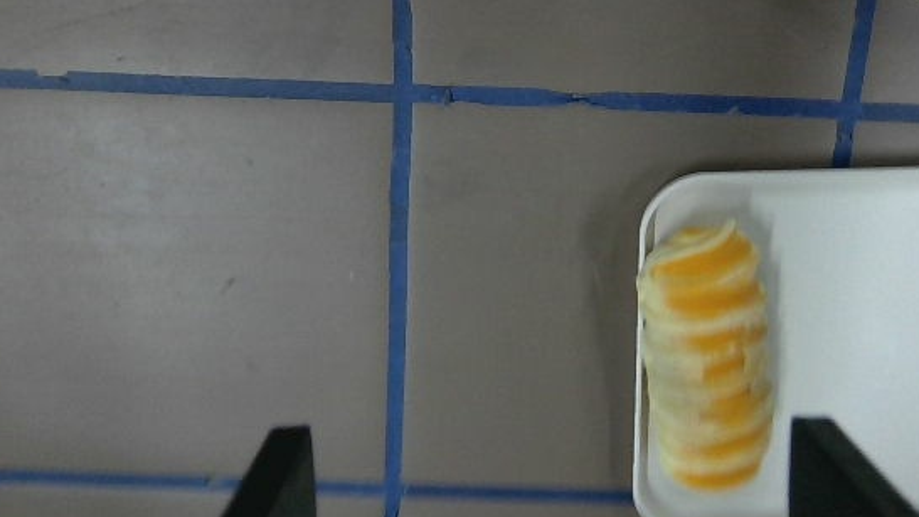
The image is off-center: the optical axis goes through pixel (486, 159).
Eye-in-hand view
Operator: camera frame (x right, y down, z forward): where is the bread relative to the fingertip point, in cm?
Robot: 9.3, 0.7, 22.8
